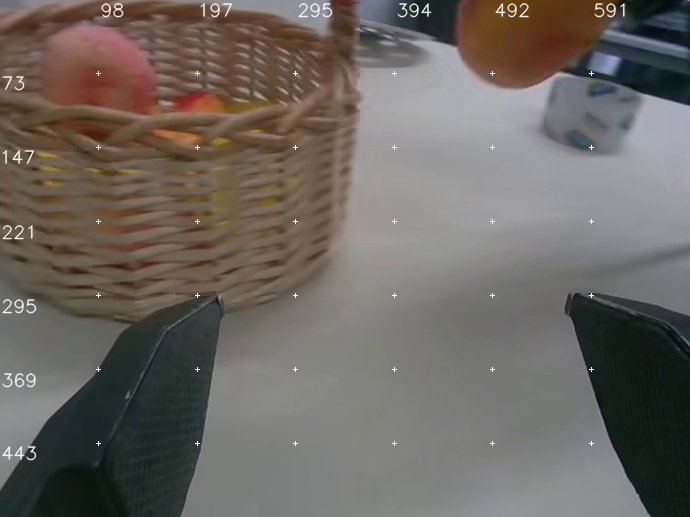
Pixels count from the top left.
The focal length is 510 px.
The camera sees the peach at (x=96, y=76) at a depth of 268 millimeters.
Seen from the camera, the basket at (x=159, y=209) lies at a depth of 196 millimeters.
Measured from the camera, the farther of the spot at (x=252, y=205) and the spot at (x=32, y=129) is the spot at (x=252, y=205).
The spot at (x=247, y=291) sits 240 millimeters from the camera.
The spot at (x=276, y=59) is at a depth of 321 millimeters.
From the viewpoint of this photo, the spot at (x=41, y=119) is 171 millimeters away.
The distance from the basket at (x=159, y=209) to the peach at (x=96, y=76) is 122 millimeters.
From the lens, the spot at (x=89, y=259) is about 206 millimeters away.
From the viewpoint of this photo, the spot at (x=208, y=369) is 91 millimeters away.
